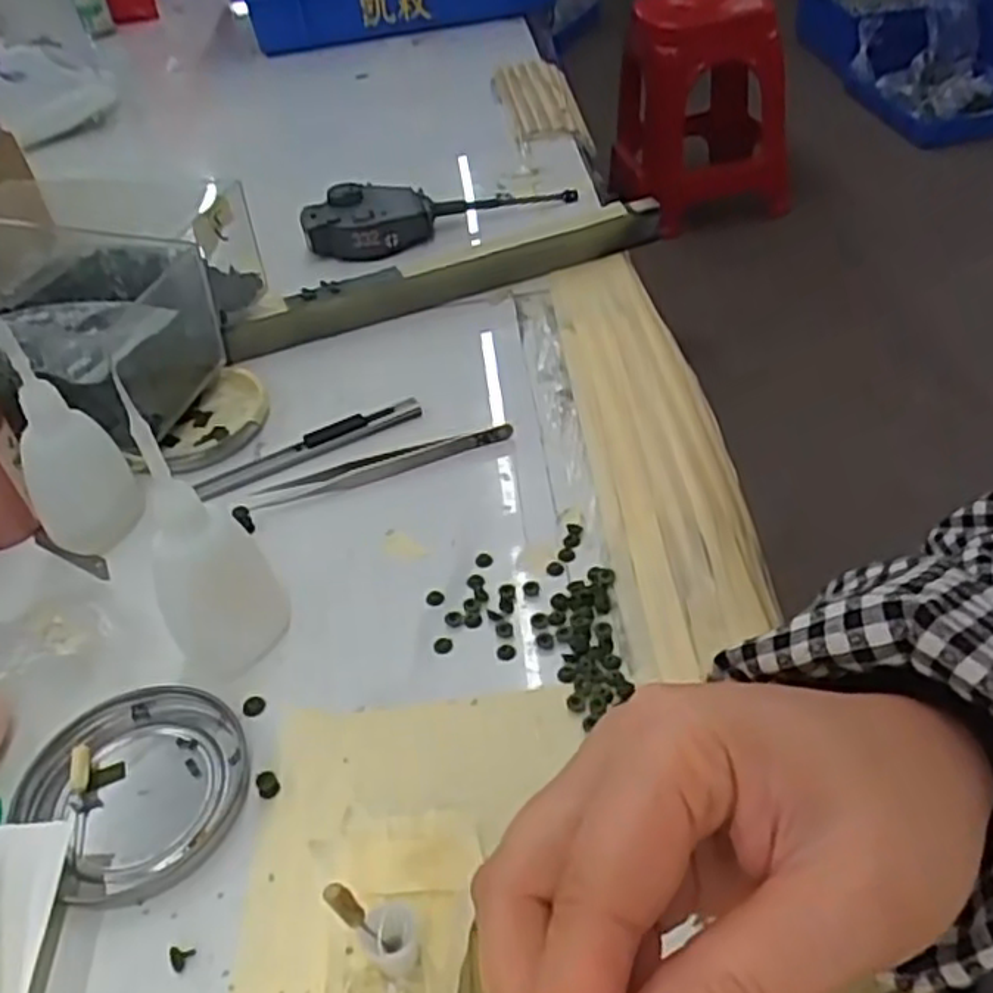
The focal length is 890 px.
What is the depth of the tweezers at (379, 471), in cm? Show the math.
Edges: (247, 506), (513, 428)
Actual span parallel to the image plane ≈ 13.3 cm
Apparent span = √((513 − 247)² + (506 − 428)²) = 277 px
Depth = focal length × actual span ÷ apparent span = 890 × 13.3 ÷ 277 = 42.7 cm
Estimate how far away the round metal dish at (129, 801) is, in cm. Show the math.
Edges: (59, 894), (250, 761)
Actual span parallel to the image plane ≈ 8.2 cm
Apparent span = √((250 − 59)² + (894 − 761)²) = 233 px
Depth = focal length × actual span ÷ apparent span = 890 × 8.2 ÷ 233 = 31.3 cm
